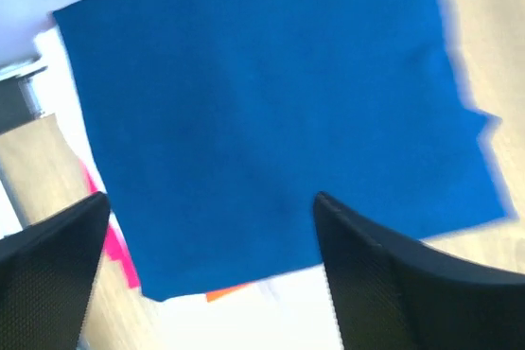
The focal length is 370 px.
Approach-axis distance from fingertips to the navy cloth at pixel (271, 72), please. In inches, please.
about 4.3 inches
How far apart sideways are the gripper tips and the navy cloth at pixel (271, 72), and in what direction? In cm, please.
3.6 centimetres right
